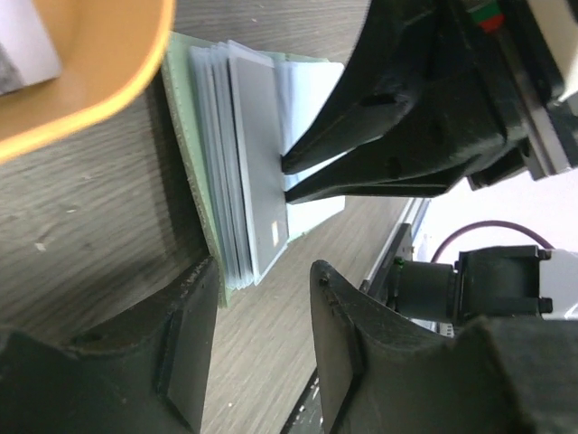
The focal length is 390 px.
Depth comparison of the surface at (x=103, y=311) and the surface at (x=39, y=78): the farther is the surface at (x=103, y=311).
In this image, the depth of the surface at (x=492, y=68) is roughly 10 cm.
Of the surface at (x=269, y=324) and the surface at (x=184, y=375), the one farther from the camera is the surface at (x=269, y=324).
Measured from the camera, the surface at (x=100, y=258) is 12 cm away.
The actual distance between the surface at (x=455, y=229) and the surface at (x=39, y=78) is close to 72 cm.
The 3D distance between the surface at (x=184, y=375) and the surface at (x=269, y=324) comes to 14 cm.
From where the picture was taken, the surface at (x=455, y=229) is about 71 cm away.
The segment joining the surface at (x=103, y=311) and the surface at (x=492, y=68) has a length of 13 cm.
